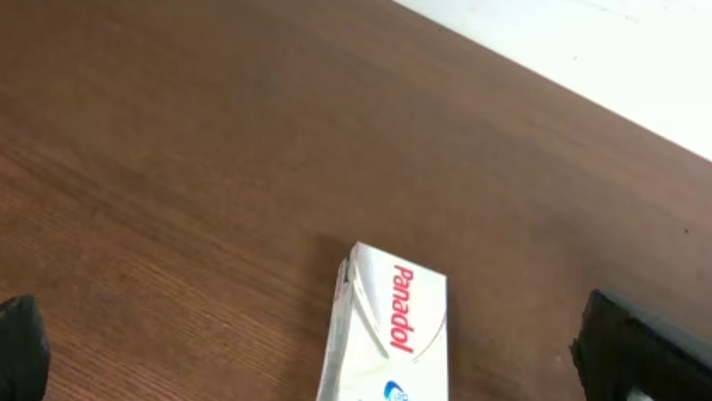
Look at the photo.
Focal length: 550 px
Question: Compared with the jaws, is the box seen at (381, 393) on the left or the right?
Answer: The box seen at (381, 393)? right.

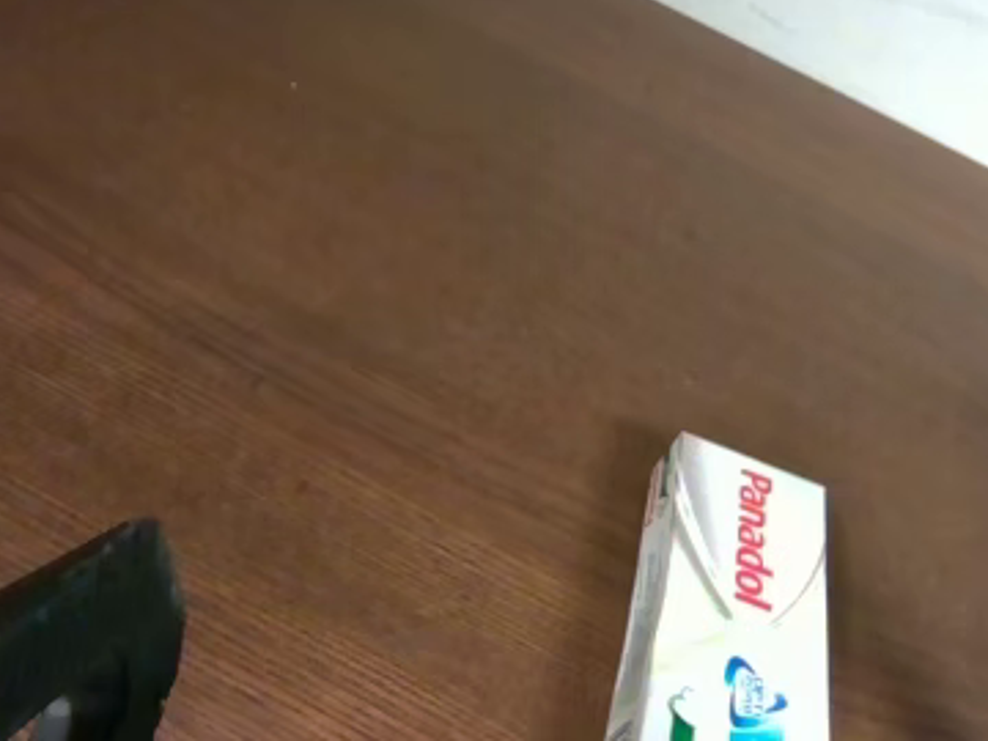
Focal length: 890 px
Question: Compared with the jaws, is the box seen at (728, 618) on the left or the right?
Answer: The box seen at (728, 618)? right.

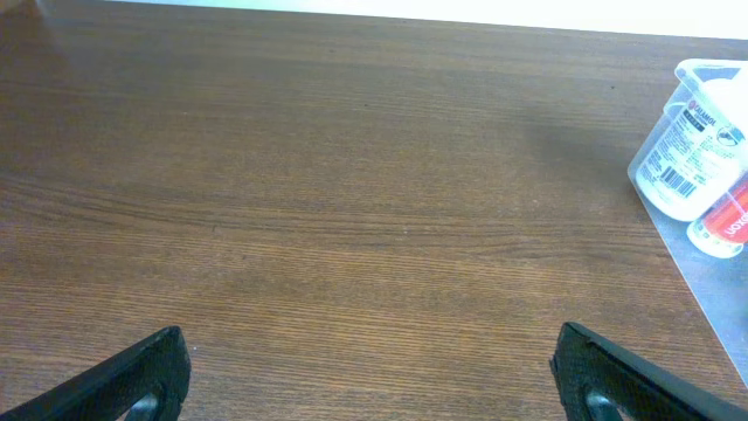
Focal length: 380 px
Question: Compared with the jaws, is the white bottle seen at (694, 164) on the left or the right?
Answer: The white bottle seen at (694, 164)? right.

